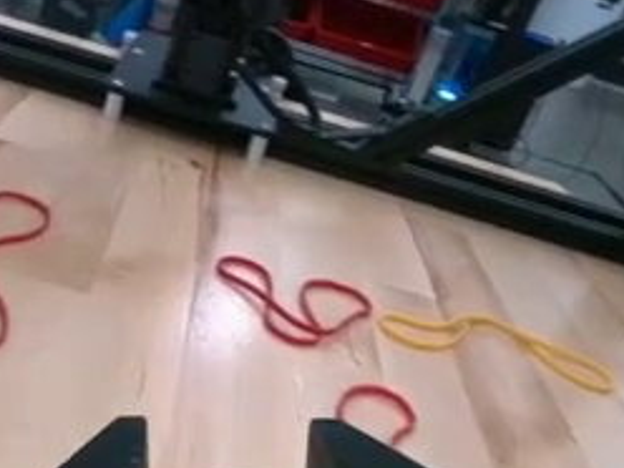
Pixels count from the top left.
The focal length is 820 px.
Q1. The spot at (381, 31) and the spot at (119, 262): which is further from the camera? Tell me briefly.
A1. My answer is the spot at (381, 31).

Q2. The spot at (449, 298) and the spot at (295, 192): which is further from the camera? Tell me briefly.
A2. My answer is the spot at (295, 192).

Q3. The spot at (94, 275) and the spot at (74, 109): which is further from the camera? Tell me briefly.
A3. My answer is the spot at (74, 109).

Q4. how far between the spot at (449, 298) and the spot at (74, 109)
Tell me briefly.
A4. That's roughly 285 mm.

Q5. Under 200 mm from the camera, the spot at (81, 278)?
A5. No.

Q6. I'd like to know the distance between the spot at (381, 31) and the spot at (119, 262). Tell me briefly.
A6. It comes to 3881 mm.

